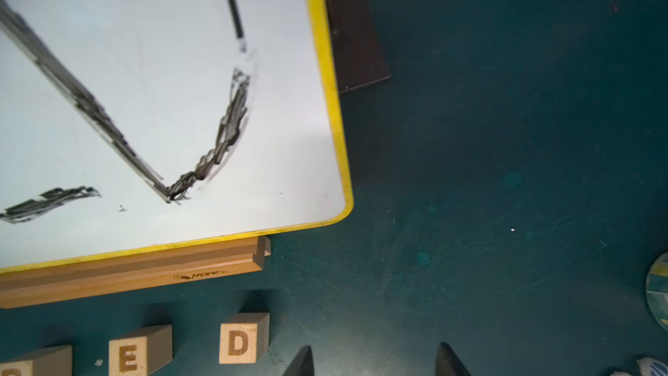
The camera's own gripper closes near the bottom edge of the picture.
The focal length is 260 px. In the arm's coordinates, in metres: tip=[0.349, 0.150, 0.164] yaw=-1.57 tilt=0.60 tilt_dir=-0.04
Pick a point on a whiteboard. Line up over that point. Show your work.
Whiteboard: pixel (157, 58)
Where the gripper would land: (368, 302)
Error right in the picture ≈ -0.082 m
Error up in the picture ≈ 0.103 m
Picture right, in the arm's axes = (cos(yaw), sin(yaw)) = (cos(-1.57), sin(-1.57)) = (0.001, -1.000)
Picture up, in the arm's axes = (-sin(yaw), cos(yaw)) = (1.000, 0.001)
Move = error right × picture right + error up × picture up = -0.082 × (0.001, -1.000) + 0.103 × (1.000, 0.001) = (0.103, 0.082) m
Target = tip + move = (0.349, 0.150) + (0.103, 0.082) = (0.452, 0.232) m
Distance to move = √(0.103² + 0.082²) = 0.132 m
Lined up already (within 0.02 m)? 0.132 ≥ 0.02, so no
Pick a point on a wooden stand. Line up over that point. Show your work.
Wooden stand: pixel (116, 274)
Where the gripper would land: (368, 302)
Error right in the picture ≈ -0.187 m
Error up in the picture ≈ 0.026 m
Picture right, in the arm's axes = (cos(yaw), sin(yaw)) = (cos(-1.57), sin(-1.57)) = (0.001, -1.000)
Picture up, in the arm's axes = (-sin(yaw), cos(yaw)) = (1.000, 0.001)
Move = error right × picture right + error up × picture up = -0.187 × (0.001, -1.000) + 0.026 × (1.000, 0.001) = (0.026, 0.187) m
Target = tip + move = (0.349, 0.150) + (0.026, 0.187) = (0.375, 0.337) m
Distance to move = √(0.026² + 0.187²) = 0.189 m
Lined up already (within 0.02 m)? 0.189 ≥ 0.02, so no
